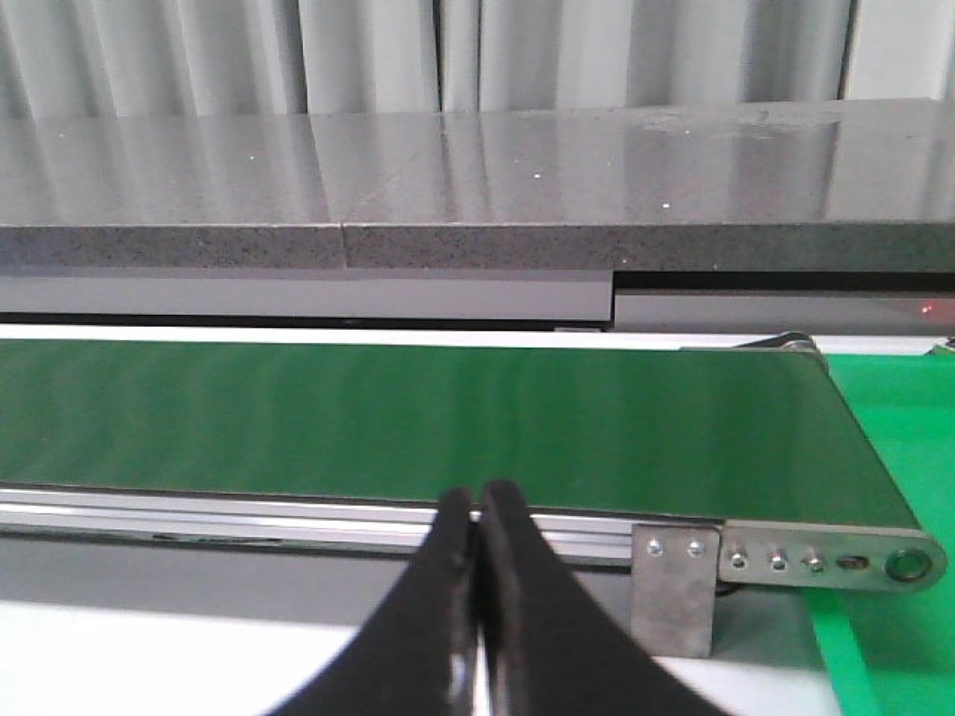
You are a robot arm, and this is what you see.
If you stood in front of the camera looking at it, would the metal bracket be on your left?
yes
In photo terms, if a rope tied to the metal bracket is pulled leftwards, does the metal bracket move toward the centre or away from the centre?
toward the centre
